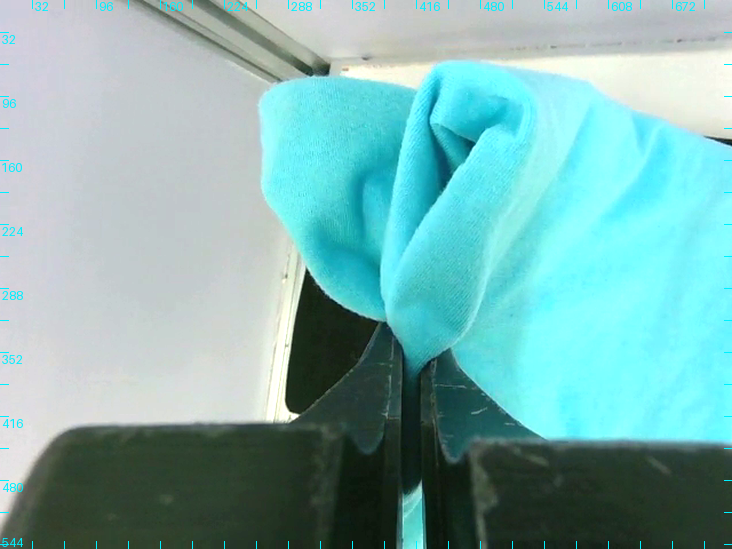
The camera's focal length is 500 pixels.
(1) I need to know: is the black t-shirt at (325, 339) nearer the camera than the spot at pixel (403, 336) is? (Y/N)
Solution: N
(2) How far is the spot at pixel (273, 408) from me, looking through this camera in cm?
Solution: approx. 43.4cm
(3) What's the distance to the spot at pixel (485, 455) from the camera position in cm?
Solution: approx. 3.2cm
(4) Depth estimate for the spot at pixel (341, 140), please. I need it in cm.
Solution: approx. 12.4cm
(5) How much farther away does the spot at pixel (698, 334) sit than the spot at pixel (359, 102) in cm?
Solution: approx. 11.3cm
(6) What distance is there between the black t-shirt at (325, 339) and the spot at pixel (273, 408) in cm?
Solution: approx. 11.2cm
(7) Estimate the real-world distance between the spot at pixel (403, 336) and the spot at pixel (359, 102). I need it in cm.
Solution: approx. 5.8cm
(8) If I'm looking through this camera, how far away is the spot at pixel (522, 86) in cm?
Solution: approx. 11.2cm
